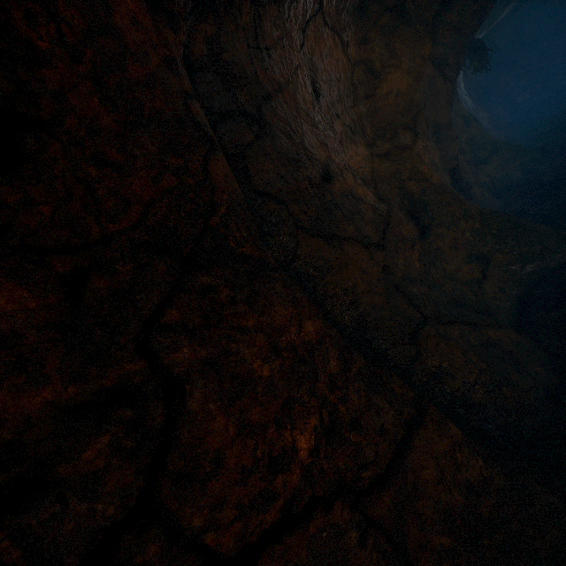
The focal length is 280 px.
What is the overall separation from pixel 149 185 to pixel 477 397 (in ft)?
11.3

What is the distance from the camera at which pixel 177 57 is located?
6.63ft

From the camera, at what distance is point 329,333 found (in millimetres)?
2504

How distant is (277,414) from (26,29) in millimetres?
2301

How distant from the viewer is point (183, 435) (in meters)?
1.40

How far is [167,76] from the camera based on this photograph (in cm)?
196

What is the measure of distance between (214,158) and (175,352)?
5.10ft

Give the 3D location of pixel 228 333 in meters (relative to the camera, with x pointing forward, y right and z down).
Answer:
(1.83, -0.35, 0.33)

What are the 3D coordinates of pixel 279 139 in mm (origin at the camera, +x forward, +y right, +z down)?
(2875, -40, -1460)

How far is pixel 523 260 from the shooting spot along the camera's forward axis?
14.8 ft

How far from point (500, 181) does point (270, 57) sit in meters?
8.94

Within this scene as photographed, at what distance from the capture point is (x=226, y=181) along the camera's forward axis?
2.34 meters

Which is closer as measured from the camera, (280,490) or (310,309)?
(280,490)

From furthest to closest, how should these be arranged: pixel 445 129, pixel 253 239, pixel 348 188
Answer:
pixel 445 129
pixel 348 188
pixel 253 239

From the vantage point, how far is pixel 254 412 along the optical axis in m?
1.62

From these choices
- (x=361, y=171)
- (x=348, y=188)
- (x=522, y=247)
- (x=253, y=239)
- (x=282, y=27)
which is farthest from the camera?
(x=522, y=247)

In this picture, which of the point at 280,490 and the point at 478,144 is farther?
the point at 478,144

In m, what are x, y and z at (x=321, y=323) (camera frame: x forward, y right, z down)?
(2.50, 0.34, 0.36)

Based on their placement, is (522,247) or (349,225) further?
(522,247)

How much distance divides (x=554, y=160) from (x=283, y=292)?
34.1ft

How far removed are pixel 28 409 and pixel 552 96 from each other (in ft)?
82.5

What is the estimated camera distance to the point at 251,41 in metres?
2.54

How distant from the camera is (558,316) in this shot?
3.45m
